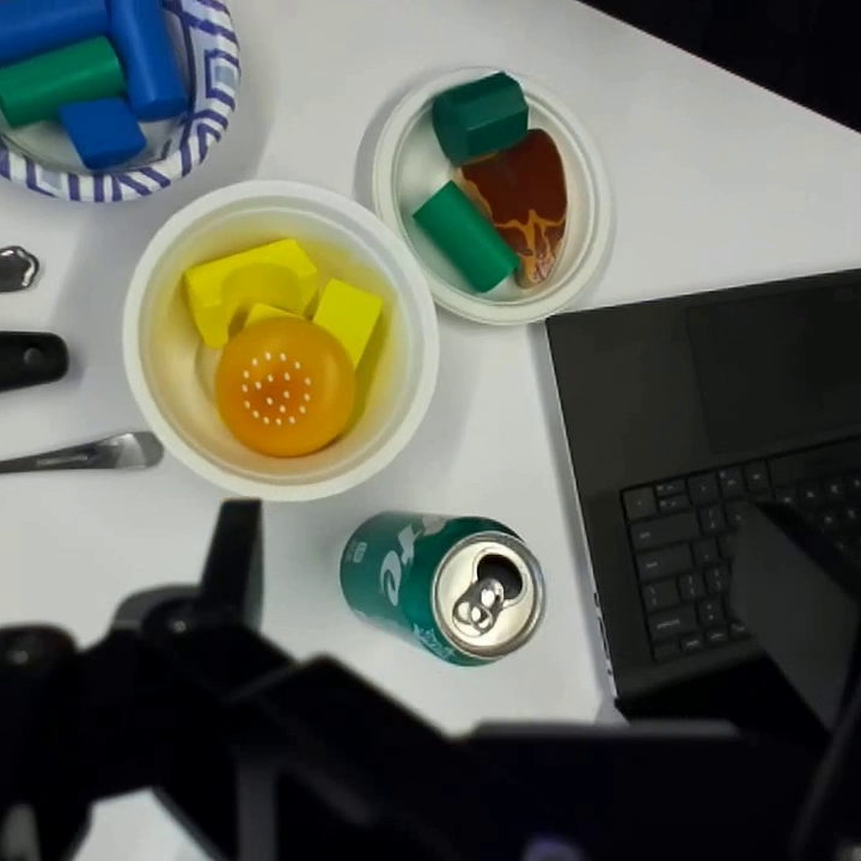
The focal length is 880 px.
### Sorting the image centre and the white bowl located at (255, 213) by x descending, which comes first, the object or the centre?
the centre

### Which side should I shove the laptop from, right or left, so it slides out of the frame across the closer side edge?
left

### Would a person facing the camera need to reach to their left to get the laptop?
yes

